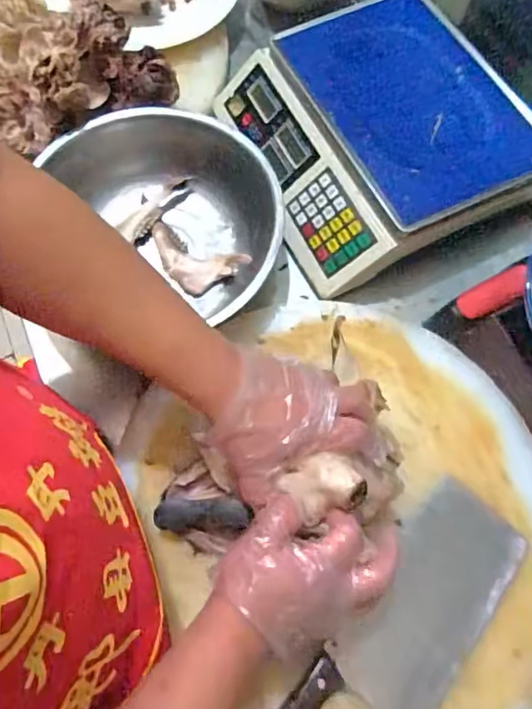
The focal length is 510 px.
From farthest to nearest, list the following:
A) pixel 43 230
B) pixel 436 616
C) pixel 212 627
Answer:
pixel 436 616
pixel 212 627
pixel 43 230

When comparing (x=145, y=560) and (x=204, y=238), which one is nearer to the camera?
(x=145, y=560)

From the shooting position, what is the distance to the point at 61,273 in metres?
0.341

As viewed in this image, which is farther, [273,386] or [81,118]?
[81,118]

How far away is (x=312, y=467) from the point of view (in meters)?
0.431

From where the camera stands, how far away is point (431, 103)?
0.592m

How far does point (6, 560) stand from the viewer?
0.251 m

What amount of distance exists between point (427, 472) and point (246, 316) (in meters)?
0.252

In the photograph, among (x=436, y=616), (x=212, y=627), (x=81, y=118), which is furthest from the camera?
(x=81, y=118)

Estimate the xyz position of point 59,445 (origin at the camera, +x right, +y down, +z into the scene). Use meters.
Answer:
(-0.141, 0.060, 0.345)

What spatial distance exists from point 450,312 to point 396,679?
35.8 centimetres

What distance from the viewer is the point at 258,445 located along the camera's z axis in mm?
414

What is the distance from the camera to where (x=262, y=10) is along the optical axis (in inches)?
29.36

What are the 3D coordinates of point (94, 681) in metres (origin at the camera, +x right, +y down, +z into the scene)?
(-0.114, 0.212, 0.355)

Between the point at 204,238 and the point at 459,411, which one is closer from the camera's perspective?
the point at 459,411

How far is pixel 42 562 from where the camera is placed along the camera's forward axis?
0.912ft

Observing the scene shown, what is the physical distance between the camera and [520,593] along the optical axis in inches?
20.98

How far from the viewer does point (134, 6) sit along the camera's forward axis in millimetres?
658

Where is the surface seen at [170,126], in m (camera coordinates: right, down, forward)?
(-0.119, -0.285, 0.597)

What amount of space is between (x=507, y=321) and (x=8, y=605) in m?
0.526

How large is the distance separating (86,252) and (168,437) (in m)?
0.255

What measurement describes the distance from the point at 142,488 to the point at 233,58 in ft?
2.191

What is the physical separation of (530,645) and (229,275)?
1.515 feet
